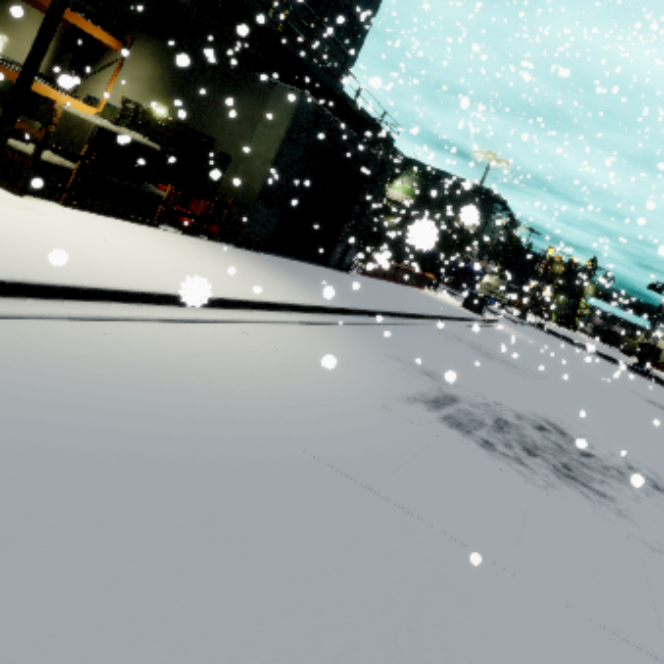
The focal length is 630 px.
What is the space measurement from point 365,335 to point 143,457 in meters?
9.80

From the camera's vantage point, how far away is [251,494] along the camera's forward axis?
512cm

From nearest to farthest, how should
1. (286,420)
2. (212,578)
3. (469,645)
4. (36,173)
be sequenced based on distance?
(212,578), (469,645), (286,420), (36,173)

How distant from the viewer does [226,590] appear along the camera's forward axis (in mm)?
3921

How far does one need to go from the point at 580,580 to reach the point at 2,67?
17903 mm

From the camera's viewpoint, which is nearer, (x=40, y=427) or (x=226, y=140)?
(x=40, y=427)

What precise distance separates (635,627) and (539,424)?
7603mm

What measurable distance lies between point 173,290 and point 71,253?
146 cm

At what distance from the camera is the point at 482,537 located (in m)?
6.13

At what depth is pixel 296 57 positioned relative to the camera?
2520 cm

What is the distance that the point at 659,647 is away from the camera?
5.40 meters

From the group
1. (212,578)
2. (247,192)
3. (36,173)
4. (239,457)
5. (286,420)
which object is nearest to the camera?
(212,578)

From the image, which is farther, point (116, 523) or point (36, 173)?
point (36, 173)

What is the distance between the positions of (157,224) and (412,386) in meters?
7.62

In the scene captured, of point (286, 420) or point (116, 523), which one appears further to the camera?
point (286, 420)

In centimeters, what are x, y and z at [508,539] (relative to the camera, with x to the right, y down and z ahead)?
(176, 199, 632)

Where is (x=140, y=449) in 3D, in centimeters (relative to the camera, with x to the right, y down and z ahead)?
(-141, 84, 509)

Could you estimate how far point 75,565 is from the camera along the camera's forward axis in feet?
11.9

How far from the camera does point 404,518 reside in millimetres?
5824

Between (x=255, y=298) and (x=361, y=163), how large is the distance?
14378mm

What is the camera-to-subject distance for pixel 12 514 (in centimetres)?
383

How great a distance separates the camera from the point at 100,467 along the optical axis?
464cm

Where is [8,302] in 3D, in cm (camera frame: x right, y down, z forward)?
(-324, -36, 681)
